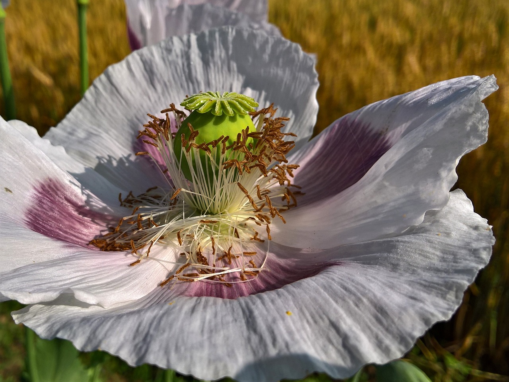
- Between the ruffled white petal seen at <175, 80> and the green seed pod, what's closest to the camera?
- The green seed pod
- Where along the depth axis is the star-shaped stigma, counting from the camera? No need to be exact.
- 15 centimetres
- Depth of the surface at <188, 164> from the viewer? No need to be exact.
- 16 centimetres
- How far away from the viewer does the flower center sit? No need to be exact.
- 16 centimetres
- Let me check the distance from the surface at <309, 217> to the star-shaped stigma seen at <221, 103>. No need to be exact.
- 3 centimetres
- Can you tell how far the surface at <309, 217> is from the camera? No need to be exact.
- 16 centimetres
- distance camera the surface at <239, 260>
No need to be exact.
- 16 centimetres
